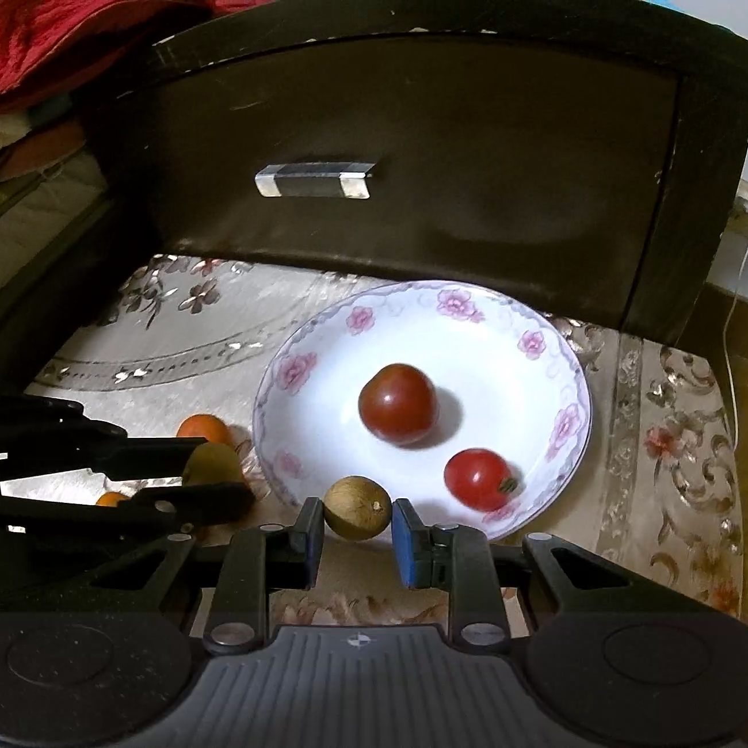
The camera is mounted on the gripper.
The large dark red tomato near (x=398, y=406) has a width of 4.0 cm.
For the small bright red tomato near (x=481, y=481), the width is 3.3 cm.
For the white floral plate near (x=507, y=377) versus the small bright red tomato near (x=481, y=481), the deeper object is the white floral plate.
